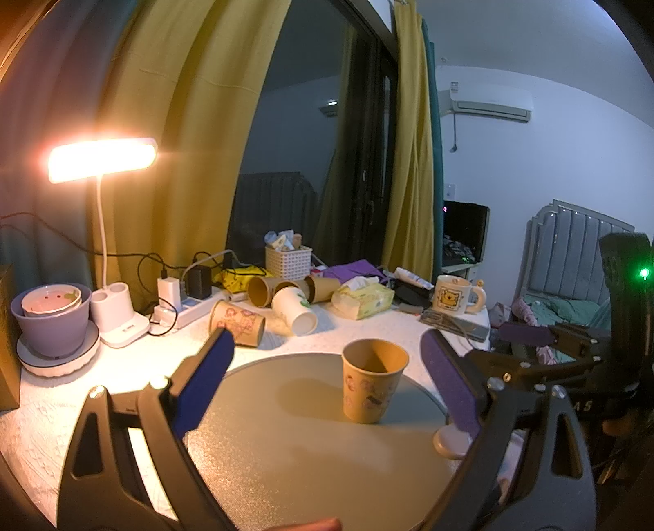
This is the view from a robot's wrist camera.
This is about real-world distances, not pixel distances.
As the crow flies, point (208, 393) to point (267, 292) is 0.456 m.
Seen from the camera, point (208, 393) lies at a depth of 0.084 m.
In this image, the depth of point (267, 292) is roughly 0.533 m.
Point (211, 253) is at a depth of 0.528 m.
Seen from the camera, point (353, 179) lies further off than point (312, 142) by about 0.201 m.
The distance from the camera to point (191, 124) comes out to 0.383 m.
